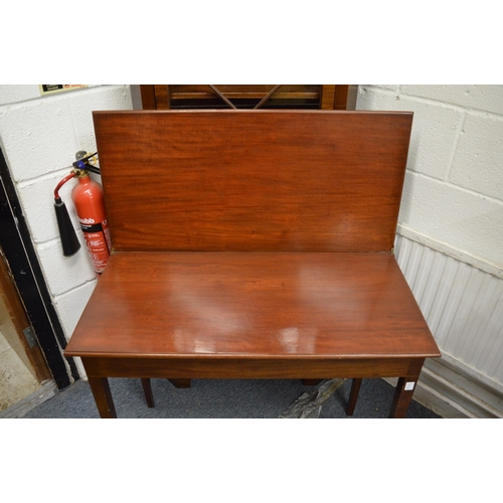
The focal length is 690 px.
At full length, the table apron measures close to 3 feet.
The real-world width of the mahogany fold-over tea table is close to 3 feet.
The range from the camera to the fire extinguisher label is 8 feet.
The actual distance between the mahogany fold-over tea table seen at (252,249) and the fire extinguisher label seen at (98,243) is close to 2 feet.
